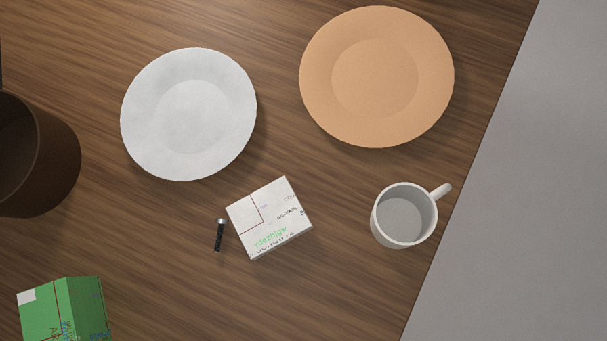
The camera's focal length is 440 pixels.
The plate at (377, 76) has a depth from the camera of 636mm.
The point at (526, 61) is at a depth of 1260mm.
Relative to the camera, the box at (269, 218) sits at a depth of 584mm.
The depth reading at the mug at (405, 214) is 589mm.
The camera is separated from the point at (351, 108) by 630mm.
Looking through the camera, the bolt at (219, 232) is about 602mm away.
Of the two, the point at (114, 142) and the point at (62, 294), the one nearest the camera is the point at (62, 294).
